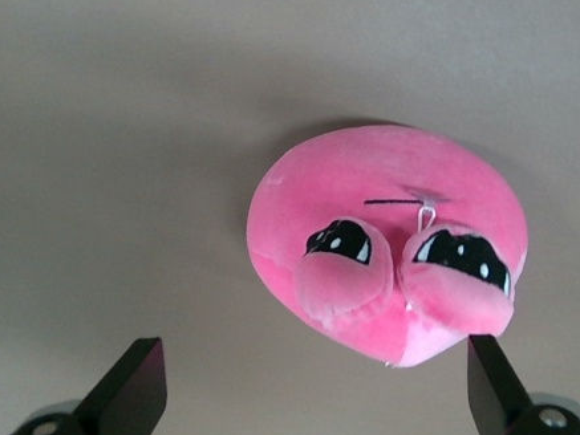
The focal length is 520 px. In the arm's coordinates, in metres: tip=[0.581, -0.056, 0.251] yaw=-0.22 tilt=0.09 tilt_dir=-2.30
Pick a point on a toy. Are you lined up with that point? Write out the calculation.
Toy: at (388, 236)
Where the gripper would land: (333, 251)
Gap right in the image ≈ 0.026 m
Gap up in the image ≈ -0.003 m
Image right, in the arm's axes = (cos(yaw), sin(yaw)) = (cos(-0.22), sin(-0.22)) = (0.976, -0.218)
Image up, in the arm's axes = (-sin(yaw), cos(yaw)) = (0.218, 0.976)
Move = gap right × image right + gap up × image up = 0.026 × (0.976, -0.218) + (-0.003) × (0.218, 0.976) = (0.025, -0.009) m
Goal = tip + move = (0.581, -0.056) + (0.025, -0.009) = (0.606, -0.065) m
Length of the move = √(0.025² + (-0.009)²) = 0.027 m
Lined up (within 0.02 m)? 0.027 ≥ 0.02, so no
